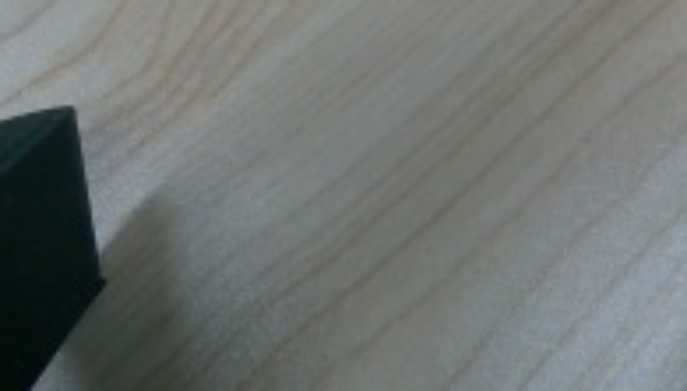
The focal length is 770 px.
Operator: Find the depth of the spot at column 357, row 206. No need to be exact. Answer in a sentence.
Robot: The z-distance from the camera to the spot at column 357, row 206 is 10 centimeters.
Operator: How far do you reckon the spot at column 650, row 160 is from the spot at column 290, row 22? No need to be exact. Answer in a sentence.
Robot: The spot at column 650, row 160 and the spot at column 290, row 22 sit about 5 centimeters from each other.
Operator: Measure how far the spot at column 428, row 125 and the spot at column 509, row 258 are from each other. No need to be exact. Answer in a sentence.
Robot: From the spot at column 428, row 125 to the spot at column 509, row 258 it is 2 centimeters.
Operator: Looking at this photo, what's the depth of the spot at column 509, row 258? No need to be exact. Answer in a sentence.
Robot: Looking through the camera, the spot at column 509, row 258 is about 10 centimeters away.
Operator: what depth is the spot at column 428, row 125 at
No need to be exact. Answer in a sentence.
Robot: In this image, the depth of the spot at column 428, row 125 is roughly 10 centimeters.
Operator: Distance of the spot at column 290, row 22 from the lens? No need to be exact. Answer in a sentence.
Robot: In this image, the depth of the spot at column 290, row 22 is roughly 11 centimeters.
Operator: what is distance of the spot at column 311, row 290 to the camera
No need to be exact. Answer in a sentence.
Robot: The distance from the camera to the spot at column 311, row 290 is 10 centimeters.
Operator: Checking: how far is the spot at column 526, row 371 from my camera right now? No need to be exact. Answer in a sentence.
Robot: Looking through the camera, the spot at column 526, row 371 is about 9 centimeters away.
